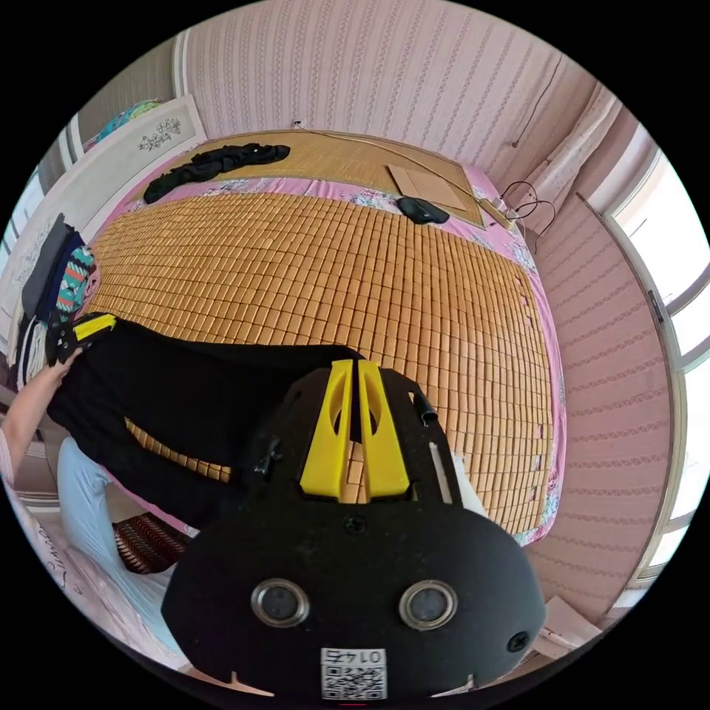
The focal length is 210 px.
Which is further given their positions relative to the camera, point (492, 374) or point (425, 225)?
point (425, 225)

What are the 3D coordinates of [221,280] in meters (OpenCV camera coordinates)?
(-0.353, -0.211, 0.446)

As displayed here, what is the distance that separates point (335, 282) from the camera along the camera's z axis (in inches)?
18.94

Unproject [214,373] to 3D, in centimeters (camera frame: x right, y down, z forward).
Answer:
(-29.0, 2.4, 36.2)

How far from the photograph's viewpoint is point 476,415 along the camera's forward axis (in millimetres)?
425

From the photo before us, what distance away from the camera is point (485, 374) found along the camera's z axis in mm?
461

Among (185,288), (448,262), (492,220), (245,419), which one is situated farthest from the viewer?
(492,220)

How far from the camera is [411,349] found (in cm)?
45.1

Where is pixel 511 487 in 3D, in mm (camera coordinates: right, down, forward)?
(383, 310, 374)

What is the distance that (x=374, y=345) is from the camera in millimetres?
442

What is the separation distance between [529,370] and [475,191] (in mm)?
1039

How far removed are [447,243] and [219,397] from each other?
0.783 metres

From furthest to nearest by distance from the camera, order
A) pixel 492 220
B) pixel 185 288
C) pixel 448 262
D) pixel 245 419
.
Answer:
pixel 492 220
pixel 448 262
pixel 185 288
pixel 245 419

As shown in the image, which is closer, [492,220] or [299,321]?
[299,321]

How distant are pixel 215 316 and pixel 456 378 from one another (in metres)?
0.582

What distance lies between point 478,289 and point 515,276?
25.6 cm

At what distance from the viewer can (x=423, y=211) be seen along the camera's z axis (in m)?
0.612

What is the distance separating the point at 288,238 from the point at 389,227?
31.8 centimetres

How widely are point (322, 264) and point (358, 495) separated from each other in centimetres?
53.3

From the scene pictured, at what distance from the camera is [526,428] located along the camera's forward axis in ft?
1.413

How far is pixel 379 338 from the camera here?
44.9 centimetres

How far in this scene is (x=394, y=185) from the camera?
0.686 metres

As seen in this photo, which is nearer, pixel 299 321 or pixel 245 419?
pixel 245 419
